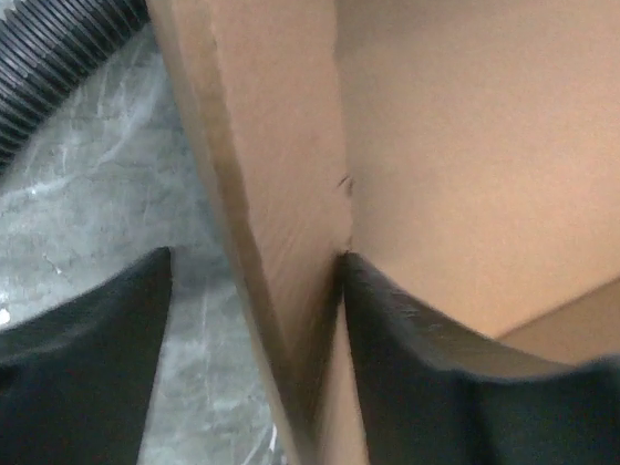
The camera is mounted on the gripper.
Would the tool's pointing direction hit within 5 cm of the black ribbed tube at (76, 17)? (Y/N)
N
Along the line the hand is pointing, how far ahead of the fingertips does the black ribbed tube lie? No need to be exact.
3 cm
